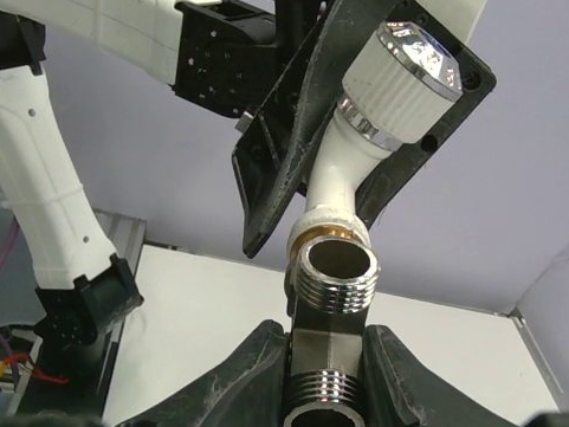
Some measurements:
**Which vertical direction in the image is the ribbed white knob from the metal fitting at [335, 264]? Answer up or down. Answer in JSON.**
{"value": "up"}

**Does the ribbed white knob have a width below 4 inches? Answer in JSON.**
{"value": true}

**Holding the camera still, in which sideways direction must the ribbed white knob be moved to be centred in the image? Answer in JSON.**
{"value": "left"}

